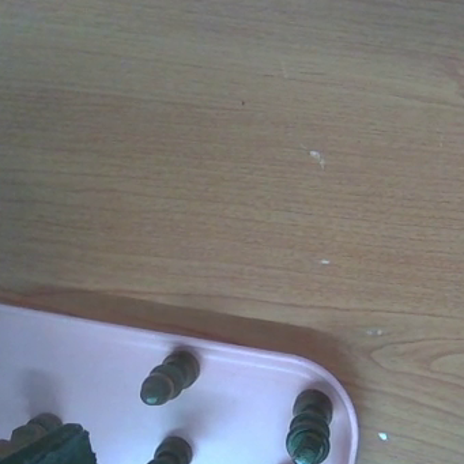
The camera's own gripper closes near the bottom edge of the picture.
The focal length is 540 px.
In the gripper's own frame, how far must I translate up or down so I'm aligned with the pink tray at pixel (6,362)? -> 3.0 inches down
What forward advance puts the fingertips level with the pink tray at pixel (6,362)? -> 5.4 inches
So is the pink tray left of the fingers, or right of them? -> Left
